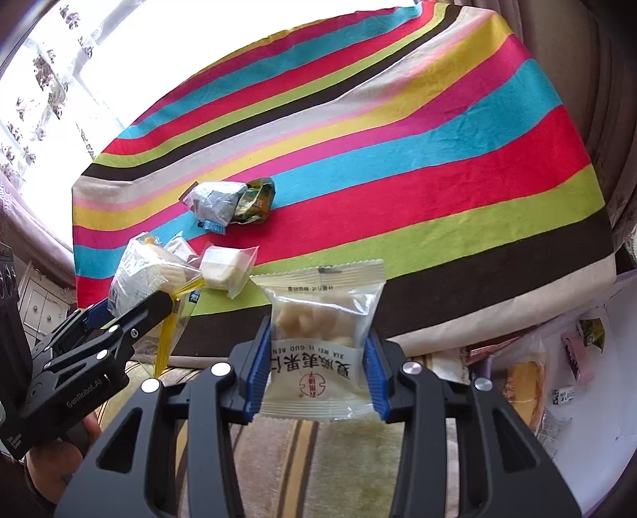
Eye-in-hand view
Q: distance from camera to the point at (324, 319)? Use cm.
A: Approximately 10.4 cm.
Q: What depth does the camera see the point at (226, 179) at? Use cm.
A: 34.4 cm or so.
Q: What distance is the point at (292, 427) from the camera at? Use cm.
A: Close to 11.9 cm.
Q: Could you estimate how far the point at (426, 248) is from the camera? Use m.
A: Roughly 0.182 m.
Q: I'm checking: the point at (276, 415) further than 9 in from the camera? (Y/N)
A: N
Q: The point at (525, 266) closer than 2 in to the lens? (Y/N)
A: N
